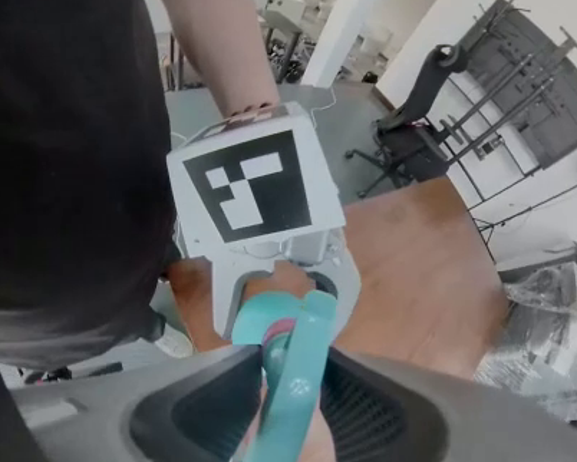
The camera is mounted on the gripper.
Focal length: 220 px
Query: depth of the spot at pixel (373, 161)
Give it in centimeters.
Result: I'd estimate 157.3cm.
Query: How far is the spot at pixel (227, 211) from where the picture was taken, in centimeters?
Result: The depth is 9.9cm.
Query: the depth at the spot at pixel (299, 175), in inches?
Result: Maybe 3.6in.
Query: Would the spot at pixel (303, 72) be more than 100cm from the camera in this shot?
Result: yes
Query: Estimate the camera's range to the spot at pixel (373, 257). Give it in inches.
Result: Roughly 18.1in.
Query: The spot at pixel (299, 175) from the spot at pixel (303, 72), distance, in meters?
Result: approx 3.054m
